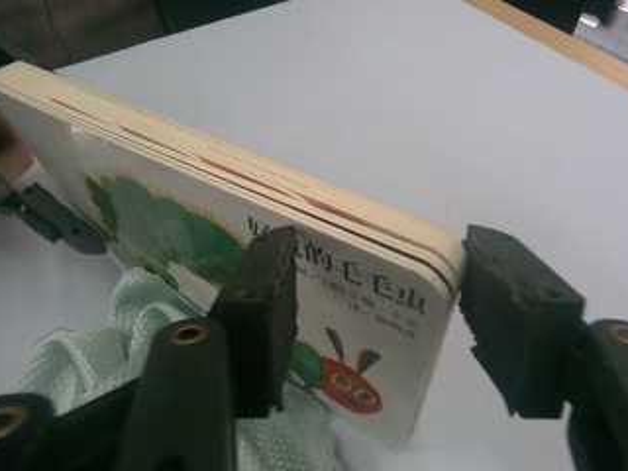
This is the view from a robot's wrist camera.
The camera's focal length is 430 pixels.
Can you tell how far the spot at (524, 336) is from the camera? 0.071 m.
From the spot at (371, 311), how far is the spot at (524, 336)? 0.045 m.
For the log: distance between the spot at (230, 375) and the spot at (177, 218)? 0.115 m.
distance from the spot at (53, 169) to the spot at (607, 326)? 0.230 m.
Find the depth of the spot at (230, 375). 0.063 m.
